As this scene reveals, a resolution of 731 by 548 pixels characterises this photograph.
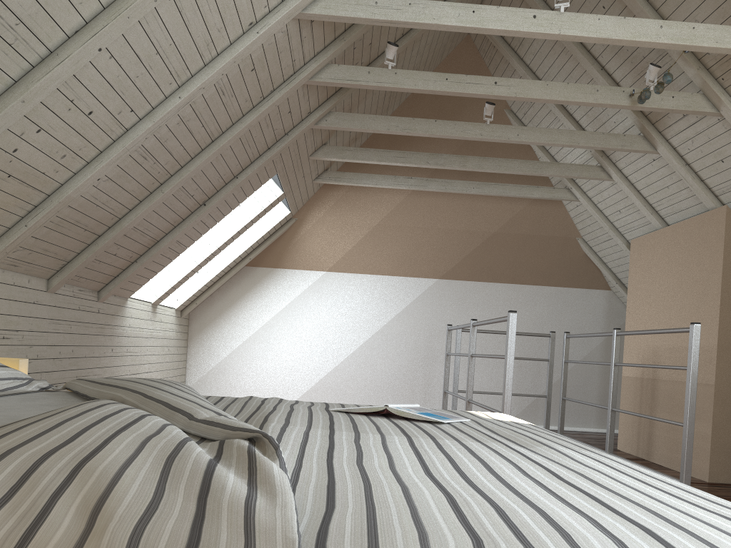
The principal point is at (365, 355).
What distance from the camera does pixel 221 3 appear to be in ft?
6.68

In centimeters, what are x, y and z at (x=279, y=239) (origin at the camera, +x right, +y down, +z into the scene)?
(-74, -100, 541)

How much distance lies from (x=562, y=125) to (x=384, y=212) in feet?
5.15

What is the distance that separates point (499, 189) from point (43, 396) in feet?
12.9

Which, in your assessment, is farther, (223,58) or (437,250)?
(437,250)

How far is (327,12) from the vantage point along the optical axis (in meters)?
2.37

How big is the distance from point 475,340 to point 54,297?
212 cm

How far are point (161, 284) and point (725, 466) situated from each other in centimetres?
374

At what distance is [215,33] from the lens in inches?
84.9

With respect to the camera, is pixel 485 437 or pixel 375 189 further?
pixel 375 189

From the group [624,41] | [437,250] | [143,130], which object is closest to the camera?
[143,130]

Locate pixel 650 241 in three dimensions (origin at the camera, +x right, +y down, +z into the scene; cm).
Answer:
(196, -78, 431)

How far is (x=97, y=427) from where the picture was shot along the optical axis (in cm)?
81

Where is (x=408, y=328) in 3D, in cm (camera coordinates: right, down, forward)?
(39, -24, 564)

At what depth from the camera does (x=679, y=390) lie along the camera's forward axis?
3.84 meters

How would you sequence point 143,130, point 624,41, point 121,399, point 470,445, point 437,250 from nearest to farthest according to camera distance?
1. point 470,445
2. point 121,399
3. point 143,130
4. point 624,41
5. point 437,250

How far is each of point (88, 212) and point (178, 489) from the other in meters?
2.33

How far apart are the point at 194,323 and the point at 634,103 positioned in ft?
12.8

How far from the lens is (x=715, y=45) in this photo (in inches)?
95.8

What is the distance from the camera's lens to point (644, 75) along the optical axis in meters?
3.34

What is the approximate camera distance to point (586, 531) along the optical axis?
0.62 meters

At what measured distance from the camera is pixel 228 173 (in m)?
3.36

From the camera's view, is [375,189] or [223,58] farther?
[375,189]
